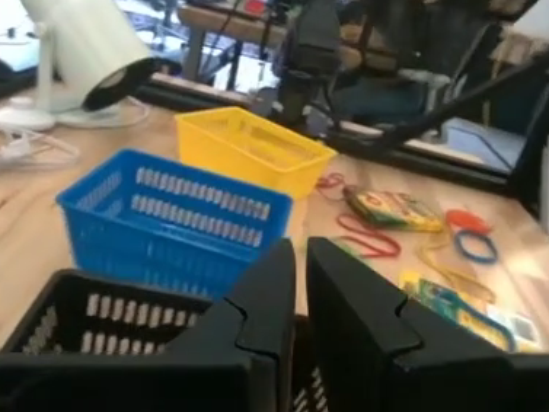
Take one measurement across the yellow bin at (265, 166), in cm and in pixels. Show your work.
Actual size ≈ 16.3 cm
Opposite edges: (177, 125), (323, 171)
Apparent size = √((323 - 177)² + (171 - 125)²) = 153 px
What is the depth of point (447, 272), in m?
0.457
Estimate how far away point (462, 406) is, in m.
0.041
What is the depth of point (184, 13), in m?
1.956
